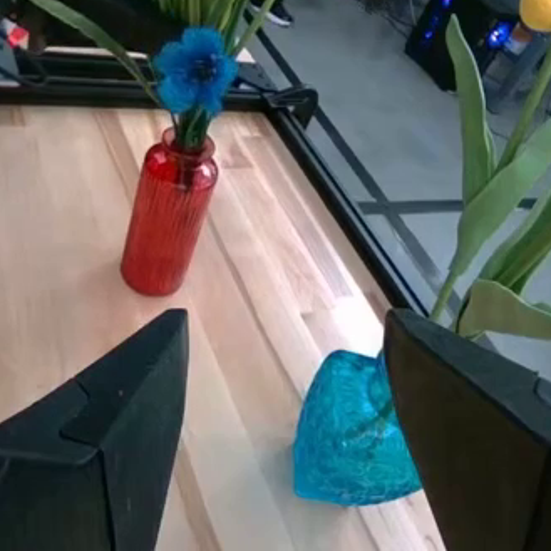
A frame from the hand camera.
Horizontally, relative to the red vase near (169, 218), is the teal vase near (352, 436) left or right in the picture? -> right
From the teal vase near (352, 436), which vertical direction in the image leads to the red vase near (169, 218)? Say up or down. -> up
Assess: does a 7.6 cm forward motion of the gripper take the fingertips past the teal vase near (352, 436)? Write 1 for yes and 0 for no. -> 0
